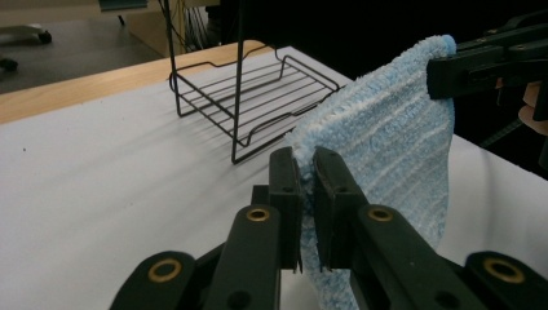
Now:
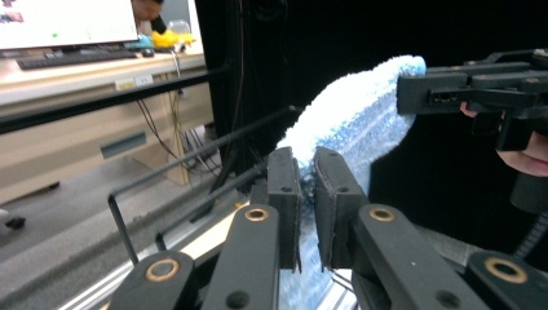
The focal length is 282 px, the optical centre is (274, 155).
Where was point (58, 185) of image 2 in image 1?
[50, 41]
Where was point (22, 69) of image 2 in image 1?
out of view
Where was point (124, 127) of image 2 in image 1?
out of view
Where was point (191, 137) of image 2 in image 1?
[194, 16]
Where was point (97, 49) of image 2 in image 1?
out of view
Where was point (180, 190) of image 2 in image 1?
hidden
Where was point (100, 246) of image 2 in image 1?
hidden
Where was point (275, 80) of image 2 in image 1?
out of view
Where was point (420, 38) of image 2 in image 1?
out of view
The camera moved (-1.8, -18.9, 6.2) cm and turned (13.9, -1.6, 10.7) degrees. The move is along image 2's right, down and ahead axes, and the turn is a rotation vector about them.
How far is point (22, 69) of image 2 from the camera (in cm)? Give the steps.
In image 1: out of view, so can't triangulate
Depth ≈ 109.7 cm
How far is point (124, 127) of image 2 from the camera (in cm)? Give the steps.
In image 1: out of view, so can't triangulate
Depth ≈ 132.6 cm
